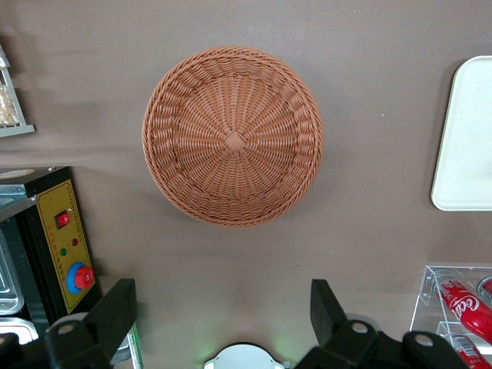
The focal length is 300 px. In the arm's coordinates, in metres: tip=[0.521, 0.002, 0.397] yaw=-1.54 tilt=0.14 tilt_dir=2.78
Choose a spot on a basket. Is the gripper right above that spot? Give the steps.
Basket: pixel (231, 137)
Spot straight below the gripper: (250, 156)
Error right in the picture ≈ -0.032 m
Error up in the picture ≈ 0.034 m
Picture right, in the arm's axes = (cos(yaw), sin(yaw)) = (cos(-1.54), sin(-1.54)) = (0.031, -1.000)
Picture up, in the arm's axes = (-sin(yaw), cos(yaw)) = (1.000, 0.031)
Move = error right × picture right + error up × picture up = -0.032 × (0.031, -1.000) + 0.034 × (1.000, 0.031) = (0.033, 0.033) m
New position = tip + move = (0.521, 0.002) + (0.033, 0.033) = (0.554, 0.035) m
Length of the move = √(0.033² + 0.033²) = 0.047 m
Lined up (within 0.02 m)? 0.047 ≥ 0.02, so no
